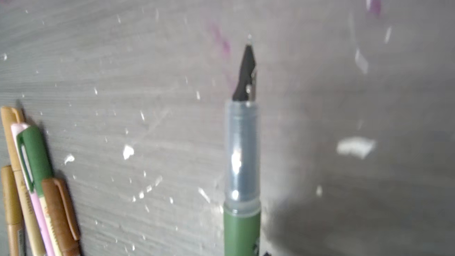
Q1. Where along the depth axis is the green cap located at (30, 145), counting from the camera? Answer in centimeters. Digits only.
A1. 19.8

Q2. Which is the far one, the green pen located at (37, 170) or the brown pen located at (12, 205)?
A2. brown pen

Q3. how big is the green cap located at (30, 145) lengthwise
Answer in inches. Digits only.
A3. 2.1

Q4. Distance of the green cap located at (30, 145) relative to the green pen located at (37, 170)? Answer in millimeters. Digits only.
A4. 21

